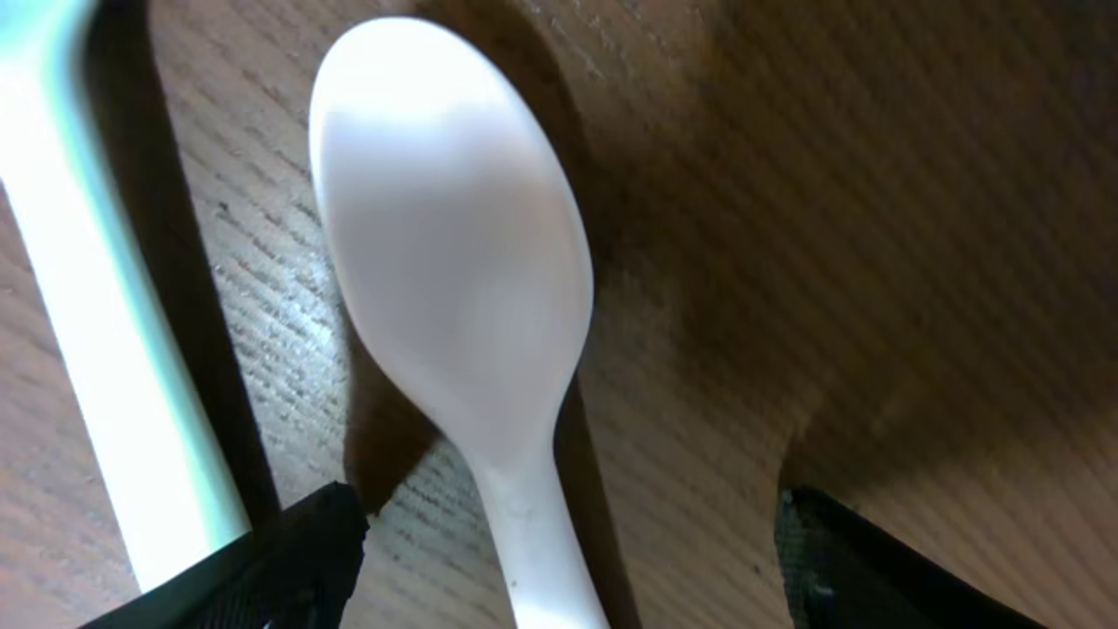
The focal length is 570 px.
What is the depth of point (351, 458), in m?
0.095
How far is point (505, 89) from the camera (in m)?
0.066
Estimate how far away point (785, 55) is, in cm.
7.1
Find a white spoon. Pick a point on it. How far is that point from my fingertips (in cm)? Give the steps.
Where the fingertips would meet: pixel (557, 516), depth ≈ 9.5 cm
White spoon: pixel (456, 235), depth ≈ 7.2 cm
Ahead = object depth - fingertip depth = 7.2 - 9.5 = -2.3 cm
Right of the fingertips ≈ -1.2 cm
Down from the fingertips ≈ -4.4 cm
Total distance = sqrt(ahead^2 + right^2 + down^2) = sqrt((-2.3)^2 + (-1.2)^2 + (-4.4)^2) = 5.1 cm
